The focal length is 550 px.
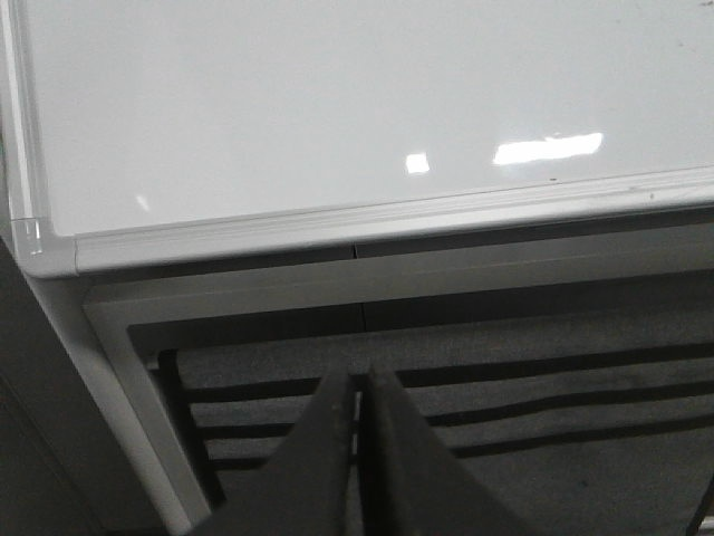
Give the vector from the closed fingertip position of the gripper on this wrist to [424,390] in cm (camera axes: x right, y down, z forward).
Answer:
(4.6, 6.6, 26.1)

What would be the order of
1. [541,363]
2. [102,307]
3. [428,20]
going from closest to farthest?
[428,20] → [102,307] → [541,363]

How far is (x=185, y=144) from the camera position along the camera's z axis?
27.2 centimetres

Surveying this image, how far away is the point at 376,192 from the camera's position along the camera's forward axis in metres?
0.270

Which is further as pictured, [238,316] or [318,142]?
[238,316]

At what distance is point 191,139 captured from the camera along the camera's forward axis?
0.272 m

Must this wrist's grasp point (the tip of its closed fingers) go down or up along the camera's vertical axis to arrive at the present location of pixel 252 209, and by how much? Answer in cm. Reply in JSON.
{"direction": "up", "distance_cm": 5.1}

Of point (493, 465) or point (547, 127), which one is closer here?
point (547, 127)

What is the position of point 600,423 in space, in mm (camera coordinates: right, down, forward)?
(173, 127, 395)

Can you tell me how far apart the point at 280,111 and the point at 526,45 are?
0.395 feet

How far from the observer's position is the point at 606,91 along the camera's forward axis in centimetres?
26.0

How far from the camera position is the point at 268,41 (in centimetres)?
26.6

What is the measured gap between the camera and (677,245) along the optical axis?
28.8 cm

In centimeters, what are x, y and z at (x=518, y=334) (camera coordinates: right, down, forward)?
(10.2, 5.7, 35.2)

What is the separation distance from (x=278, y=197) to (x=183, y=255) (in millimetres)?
55

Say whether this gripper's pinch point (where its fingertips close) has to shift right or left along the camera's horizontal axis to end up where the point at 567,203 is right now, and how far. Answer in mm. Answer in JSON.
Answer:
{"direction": "right", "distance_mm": 100}

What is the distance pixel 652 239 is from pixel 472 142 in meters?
0.106

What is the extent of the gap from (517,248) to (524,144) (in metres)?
0.053

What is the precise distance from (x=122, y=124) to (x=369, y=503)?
9.43 inches

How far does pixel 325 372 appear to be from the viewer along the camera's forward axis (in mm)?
370

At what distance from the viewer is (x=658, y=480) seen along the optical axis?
438mm

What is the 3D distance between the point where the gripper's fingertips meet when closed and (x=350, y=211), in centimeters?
16.3

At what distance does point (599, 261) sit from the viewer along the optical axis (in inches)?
11.74

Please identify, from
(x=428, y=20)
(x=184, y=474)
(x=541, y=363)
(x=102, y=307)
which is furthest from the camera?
(x=184, y=474)

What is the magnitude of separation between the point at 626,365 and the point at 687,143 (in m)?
0.165

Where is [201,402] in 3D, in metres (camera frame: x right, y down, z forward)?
(-0.109, 0.109, 0.383)

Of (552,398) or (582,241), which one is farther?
(552,398)
